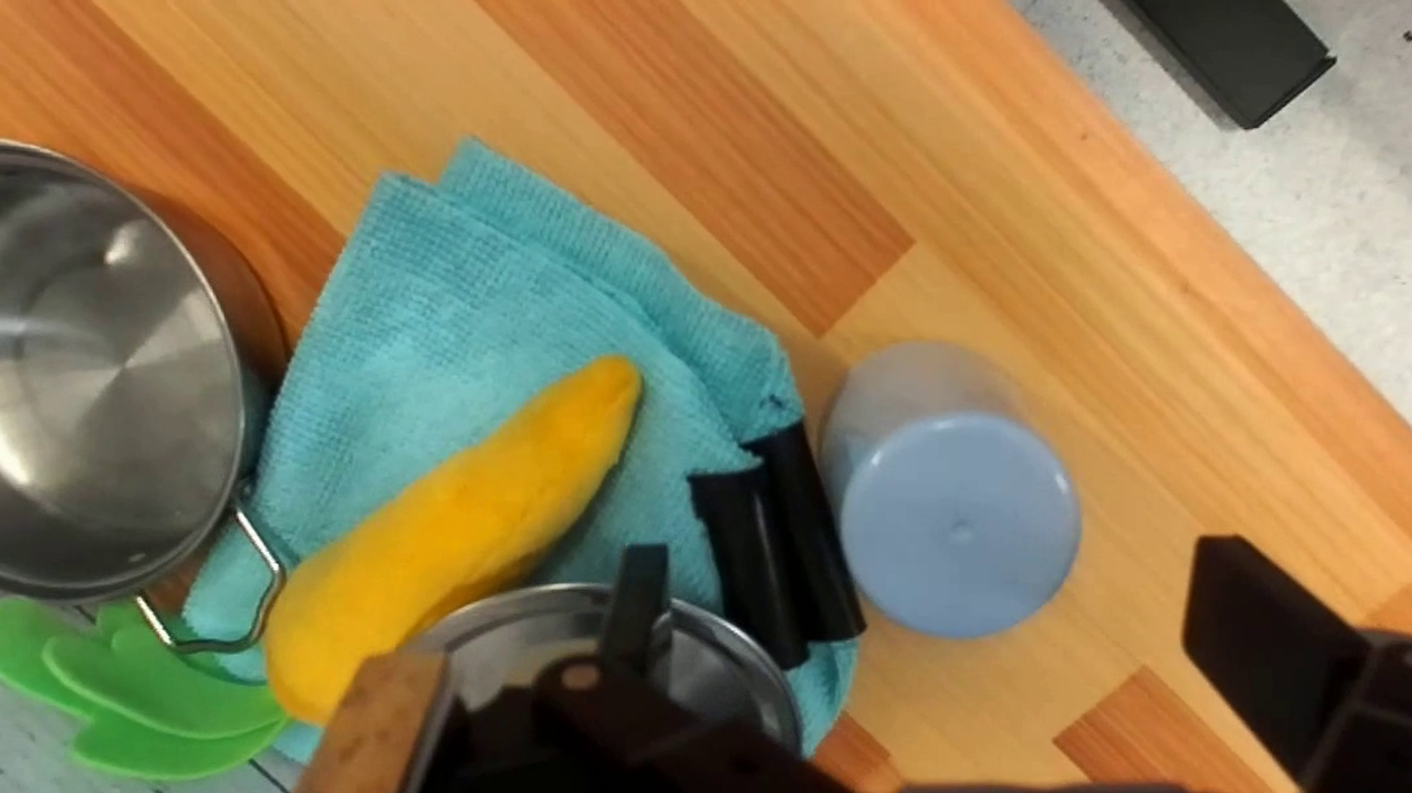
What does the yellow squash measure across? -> ~1.1 in
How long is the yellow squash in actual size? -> ~3.6 in
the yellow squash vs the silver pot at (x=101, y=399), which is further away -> the silver pot
